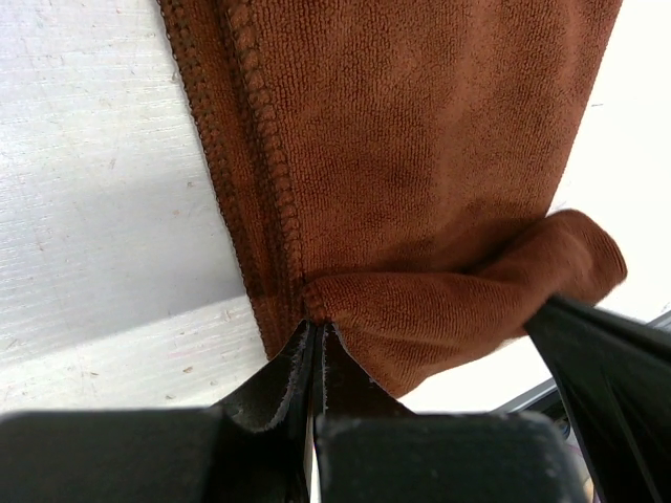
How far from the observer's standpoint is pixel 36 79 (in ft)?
0.30

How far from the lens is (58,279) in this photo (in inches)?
4.70

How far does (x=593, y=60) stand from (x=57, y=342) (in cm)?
21.8

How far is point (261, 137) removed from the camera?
0.380ft

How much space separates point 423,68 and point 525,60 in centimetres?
4.6

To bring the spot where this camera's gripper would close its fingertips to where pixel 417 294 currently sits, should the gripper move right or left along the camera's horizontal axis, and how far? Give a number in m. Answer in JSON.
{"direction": "right", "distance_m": 0.036}

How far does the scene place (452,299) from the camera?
15.3 cm

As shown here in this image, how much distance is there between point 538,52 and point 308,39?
0.292ft

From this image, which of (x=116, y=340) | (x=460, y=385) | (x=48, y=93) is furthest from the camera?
(x=460, y=385)

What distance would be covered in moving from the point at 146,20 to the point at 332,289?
3.68 inches

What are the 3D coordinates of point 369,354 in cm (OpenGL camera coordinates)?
(1.1, -3.9, -16.1)

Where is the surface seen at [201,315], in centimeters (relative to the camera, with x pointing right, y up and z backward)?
(-5.2, -2.3, -15.2)

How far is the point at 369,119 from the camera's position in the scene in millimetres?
127

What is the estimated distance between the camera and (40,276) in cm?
11.6

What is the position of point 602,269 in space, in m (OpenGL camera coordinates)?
(0.112, -0.006, -0.174)

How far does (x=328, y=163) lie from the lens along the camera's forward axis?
12.9 centimetres

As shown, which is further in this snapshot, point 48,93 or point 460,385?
point 460,385

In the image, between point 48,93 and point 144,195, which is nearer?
point 48,93

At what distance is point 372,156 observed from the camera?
13.5cm

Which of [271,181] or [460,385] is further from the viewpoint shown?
[460,385]

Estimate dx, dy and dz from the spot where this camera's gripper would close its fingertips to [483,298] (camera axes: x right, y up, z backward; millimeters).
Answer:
(62, 8, -7)

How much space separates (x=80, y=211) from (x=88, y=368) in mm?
61

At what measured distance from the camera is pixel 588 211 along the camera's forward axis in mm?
251

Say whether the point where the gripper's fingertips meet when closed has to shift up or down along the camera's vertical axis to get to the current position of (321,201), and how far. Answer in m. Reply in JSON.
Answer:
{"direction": "up", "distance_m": 0.042}

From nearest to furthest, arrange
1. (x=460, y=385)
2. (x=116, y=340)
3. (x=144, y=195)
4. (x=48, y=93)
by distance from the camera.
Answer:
1. (x=48, y=93)
2. (x=144, y=195)
3. (x=116, y=340)
4. (x=460, y=385)

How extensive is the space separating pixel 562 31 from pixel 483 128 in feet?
0.14

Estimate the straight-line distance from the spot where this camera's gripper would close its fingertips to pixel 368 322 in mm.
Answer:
18
